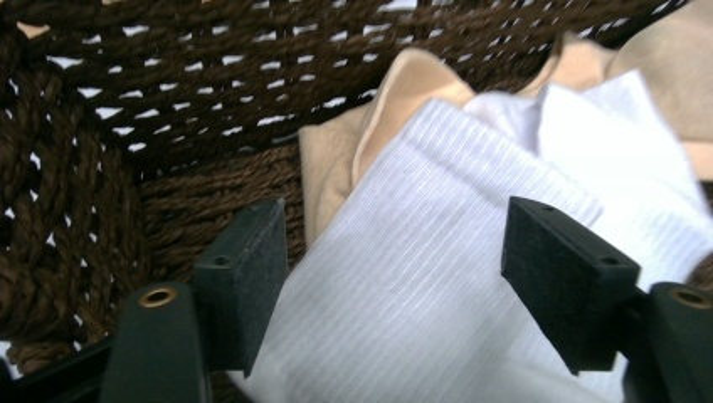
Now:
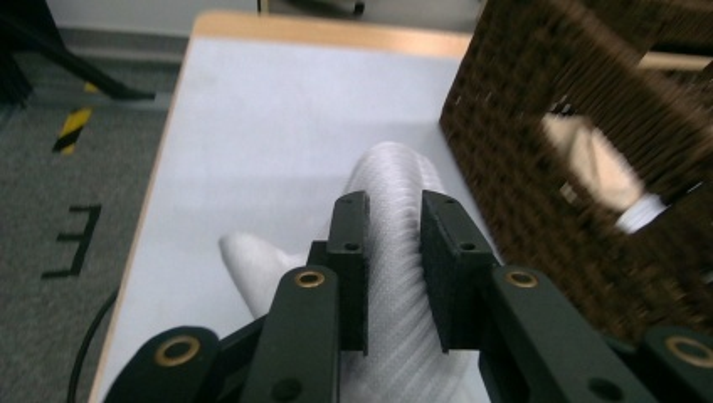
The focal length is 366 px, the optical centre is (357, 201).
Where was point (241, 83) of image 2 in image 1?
out of view
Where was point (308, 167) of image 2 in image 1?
out of view
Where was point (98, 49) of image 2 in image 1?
out of view
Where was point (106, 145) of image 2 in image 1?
out of view
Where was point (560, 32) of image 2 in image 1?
out of view
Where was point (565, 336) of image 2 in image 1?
on the gripper
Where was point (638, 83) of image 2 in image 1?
out of view
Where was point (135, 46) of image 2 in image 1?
out of view
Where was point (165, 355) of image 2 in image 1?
on the gripper
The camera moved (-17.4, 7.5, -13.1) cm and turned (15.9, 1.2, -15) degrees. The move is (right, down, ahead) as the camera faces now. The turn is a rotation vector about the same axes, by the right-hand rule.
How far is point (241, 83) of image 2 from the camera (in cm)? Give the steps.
In image 1: out of view, so can't triangulate
Depth: about 29.8 cm
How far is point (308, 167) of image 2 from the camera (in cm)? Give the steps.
In image 1: out of view, so can't triangulate
Depth: about 25.0 cm
